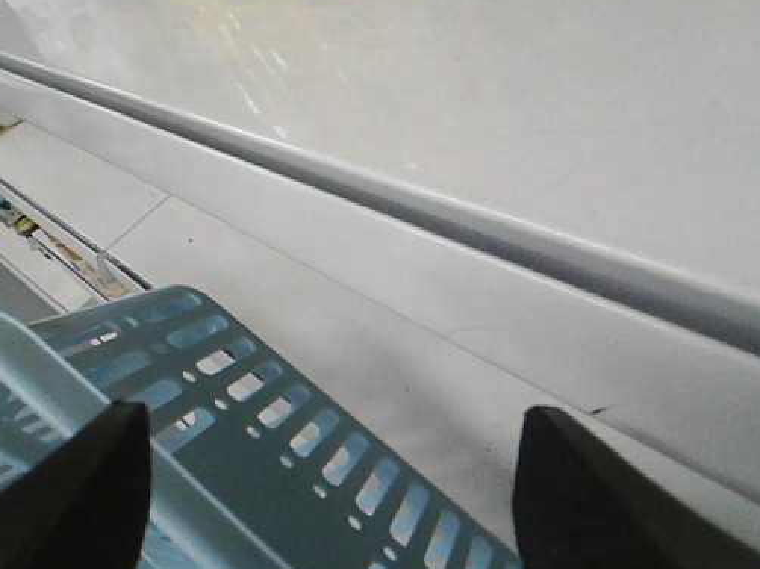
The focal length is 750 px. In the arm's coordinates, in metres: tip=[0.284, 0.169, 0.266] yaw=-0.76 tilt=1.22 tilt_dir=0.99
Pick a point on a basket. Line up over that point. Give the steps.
Basket: pixel (297, 541)
Going straight down, the gripper lands at: (363, 486)
Error right in the picture ~ -0.062 m
Error up in the picture ~ 0.046 m, after correcting for the viewing angle (in raw pixels, the point is below the landing spot)
Picture right, in the arm's axes = (cos(yaw), sin(yaw)) = (cos(-0.76), sin(-0.76)) = (0.725, -0.689)
Picture up, in the arm's axes = (-sin(yaw), cos(yaw)) = (0.689, 0.725)
Move = error right * picture right + error up * picture up = -0.062 * (0.725, -0.689) + 0.046 * (0.689, 0.725) = (-0.013, 0.076) m
Target = tip + move = (0.284, 0.169) + (-0.013, 0.076) = (0.271, 0.245) m
Distance to move = sqrt((-0.013)**2 + 0.076**2) = 0.077 m
Lined up to begin with (within 0.02 m)? 0.077 >= 0.02, so no
